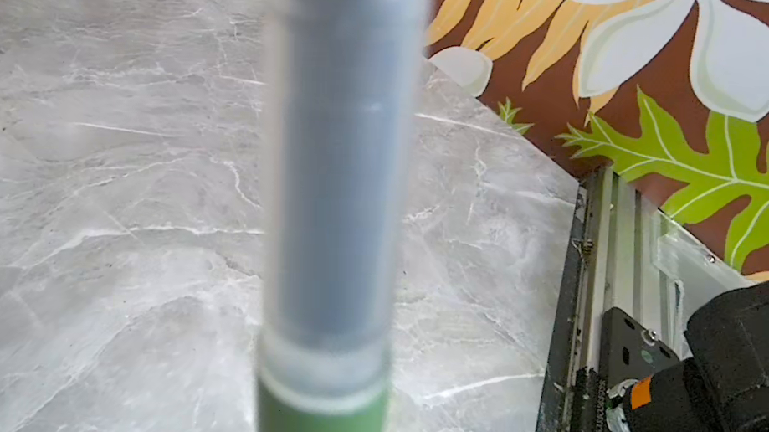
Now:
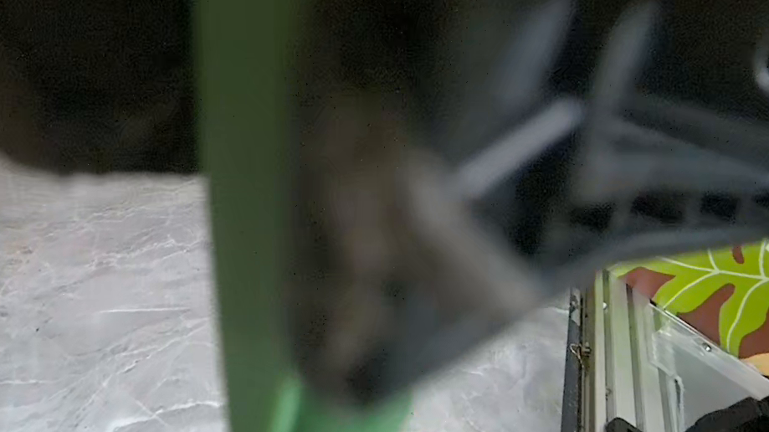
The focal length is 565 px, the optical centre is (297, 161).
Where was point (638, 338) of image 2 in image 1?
[643, 241]
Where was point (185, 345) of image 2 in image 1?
[167, 170]
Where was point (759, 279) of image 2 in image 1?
out of view
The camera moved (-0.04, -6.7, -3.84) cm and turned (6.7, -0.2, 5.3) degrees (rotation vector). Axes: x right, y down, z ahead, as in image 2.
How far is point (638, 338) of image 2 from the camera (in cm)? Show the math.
In image 1: (643, 241)
Lens distortion: small, but non-square pixels can throw off triangulation
Depth: about 60.2 cm
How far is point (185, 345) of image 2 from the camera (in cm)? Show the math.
In image 1: (167, 170)
Lens distortion: small, but non-square pixels can throw off triangulation
Depth: about 40.6 cm
